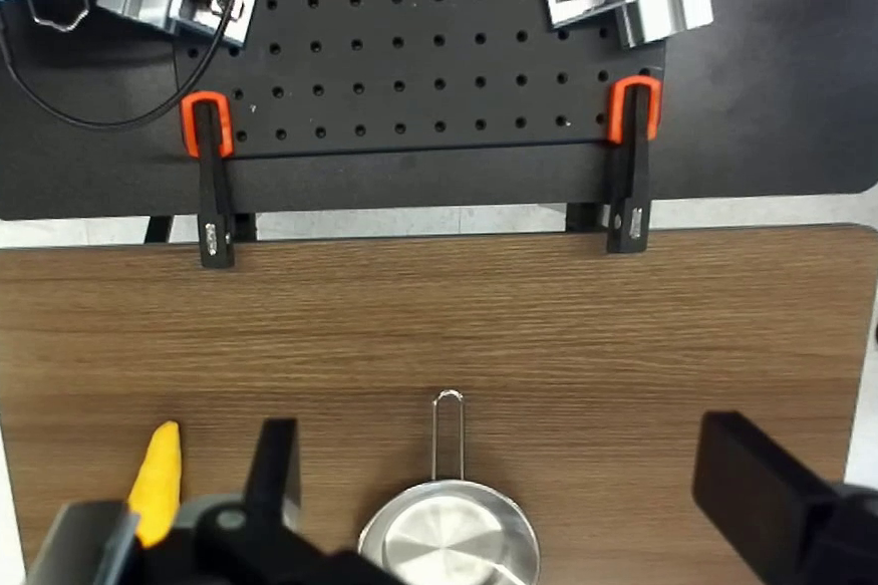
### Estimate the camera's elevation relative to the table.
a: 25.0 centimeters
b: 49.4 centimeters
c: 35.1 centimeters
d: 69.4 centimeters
b: 49.4 centimeters

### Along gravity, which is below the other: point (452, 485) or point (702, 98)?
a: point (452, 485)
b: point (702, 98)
b: point (702, 98)

